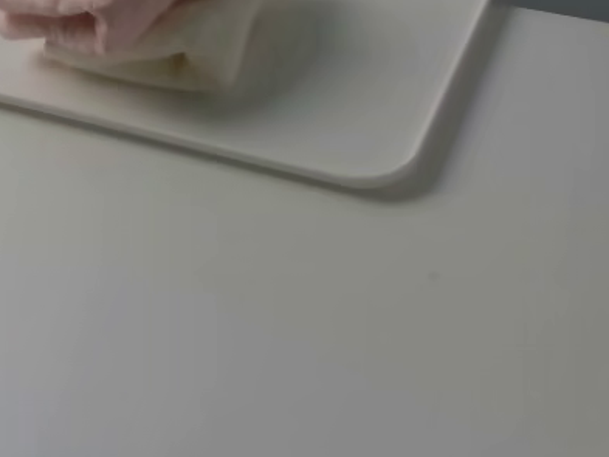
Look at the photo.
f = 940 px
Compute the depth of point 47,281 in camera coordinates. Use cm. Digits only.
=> 48.6
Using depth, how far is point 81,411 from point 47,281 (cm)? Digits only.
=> 8.5
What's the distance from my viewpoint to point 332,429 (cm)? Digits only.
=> 42.0
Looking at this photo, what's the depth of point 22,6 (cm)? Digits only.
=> 57.0
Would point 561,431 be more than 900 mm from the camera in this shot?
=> no
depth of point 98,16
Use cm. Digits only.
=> 53.5
